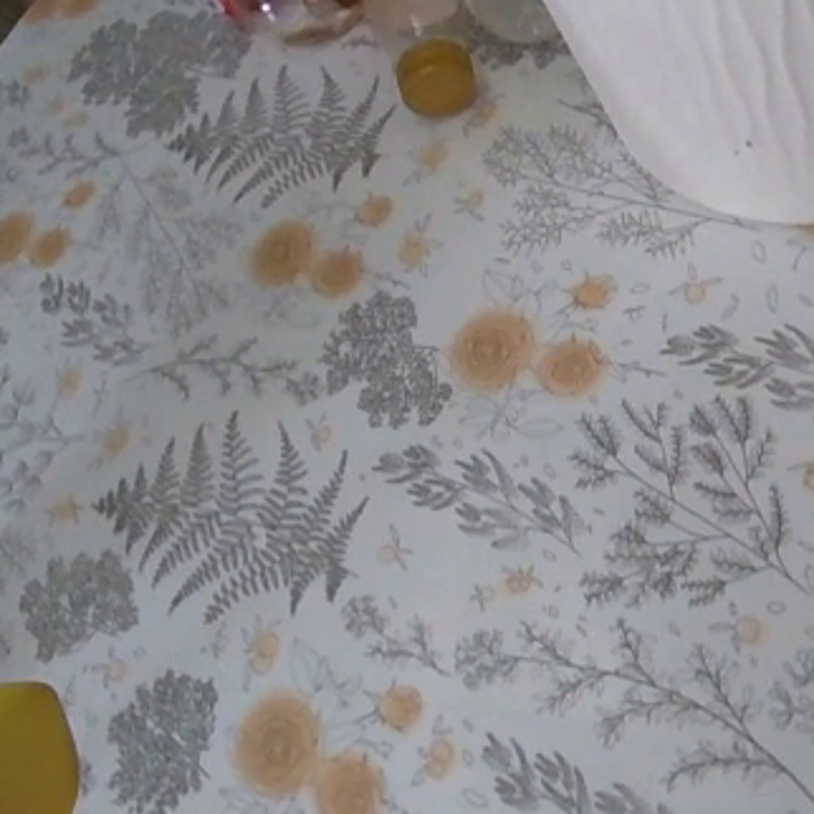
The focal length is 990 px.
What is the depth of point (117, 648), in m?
0.46
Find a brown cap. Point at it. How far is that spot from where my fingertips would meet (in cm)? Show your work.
Where the fingertips would meet: pixel (563, 724), depth ≈ 9.3 cm
Brown cap: pixel (433, 69), depth ≈ 50.6 cm
Ahead = object depth - fingertip depth = 50.6 - 9.3 = 41.3 cm
Right of the fingertips ≈ -6.1 cm
Down from the fingertips ≈ -17.8 cm
Total distance = sqrt(ahead^2 + right^2 + down^2) = sqrt(41.3^2 + (-6.1)^2 + (-17.8)^2) = 45.4 cm
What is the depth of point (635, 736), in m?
0.37
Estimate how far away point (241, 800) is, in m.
0.41
